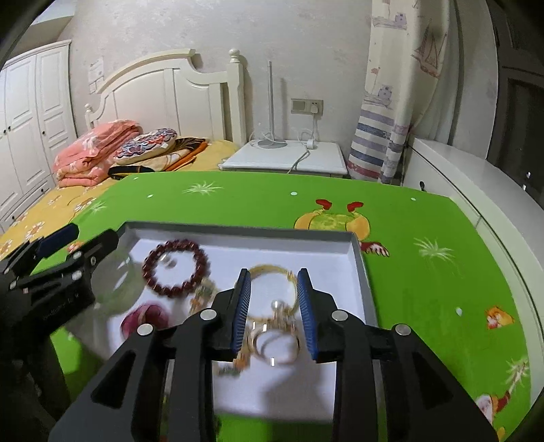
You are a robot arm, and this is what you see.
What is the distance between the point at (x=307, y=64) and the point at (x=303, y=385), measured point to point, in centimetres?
approximately 122.1 centimetres
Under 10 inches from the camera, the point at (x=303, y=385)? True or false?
true
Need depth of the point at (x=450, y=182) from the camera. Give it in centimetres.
approximately 34.6 centimetres
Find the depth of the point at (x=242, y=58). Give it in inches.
approximately 34.8 inches
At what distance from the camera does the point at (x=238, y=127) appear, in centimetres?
approximately 110.7 centimetres
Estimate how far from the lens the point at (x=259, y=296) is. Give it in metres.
approximately 0.185 metres
